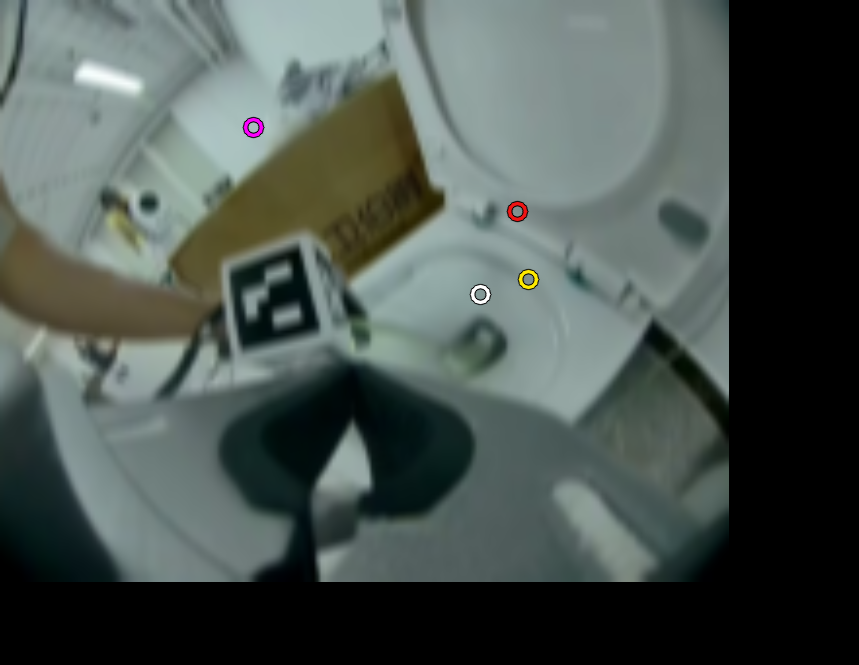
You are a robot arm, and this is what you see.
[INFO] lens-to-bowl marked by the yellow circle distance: 23.5 cm
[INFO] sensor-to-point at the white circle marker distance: 36.4 cm
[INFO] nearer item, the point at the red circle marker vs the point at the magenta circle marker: The point at the red circle marker
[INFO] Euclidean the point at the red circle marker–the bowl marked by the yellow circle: 9.0 cm
